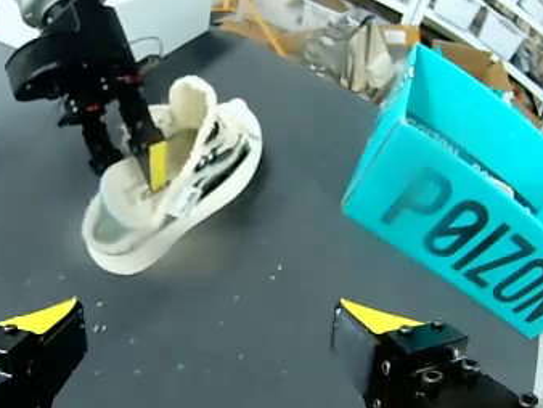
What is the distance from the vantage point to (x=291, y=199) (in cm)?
42.1

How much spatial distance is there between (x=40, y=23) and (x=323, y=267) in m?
0.387

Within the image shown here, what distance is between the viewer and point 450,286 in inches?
16.01

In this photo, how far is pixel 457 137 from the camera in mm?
546

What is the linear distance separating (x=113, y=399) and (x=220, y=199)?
0.232 meters

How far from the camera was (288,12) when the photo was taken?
88.07 inches

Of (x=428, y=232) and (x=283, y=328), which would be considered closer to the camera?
(x=283, y=328)

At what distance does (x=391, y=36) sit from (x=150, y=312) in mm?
2021

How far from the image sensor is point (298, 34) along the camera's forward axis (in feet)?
6.952

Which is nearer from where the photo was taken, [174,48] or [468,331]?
[468,331]

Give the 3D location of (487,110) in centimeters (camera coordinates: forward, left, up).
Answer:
(49.0, -38.6, 15.3)

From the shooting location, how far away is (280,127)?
0.500 meters

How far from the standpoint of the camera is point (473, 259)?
0.366 m

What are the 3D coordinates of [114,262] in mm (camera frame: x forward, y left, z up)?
(289, 144, -57)

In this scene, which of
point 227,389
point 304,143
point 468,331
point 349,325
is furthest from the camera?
point 304,143

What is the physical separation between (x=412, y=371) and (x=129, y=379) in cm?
26.4

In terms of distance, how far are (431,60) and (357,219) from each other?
313 millimetres

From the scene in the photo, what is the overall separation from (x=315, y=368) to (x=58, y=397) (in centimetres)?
24.1

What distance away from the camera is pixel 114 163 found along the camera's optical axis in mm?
285

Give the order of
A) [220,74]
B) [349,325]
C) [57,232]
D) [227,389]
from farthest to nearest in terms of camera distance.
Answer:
1. [220,74]
2. [57,232]
3. [227,389]
4. [349,325]

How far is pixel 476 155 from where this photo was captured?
1.782ft

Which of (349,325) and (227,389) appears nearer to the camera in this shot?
(349,325)

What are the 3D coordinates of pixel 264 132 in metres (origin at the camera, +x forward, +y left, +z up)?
(0.483, 0.009, 0.103)
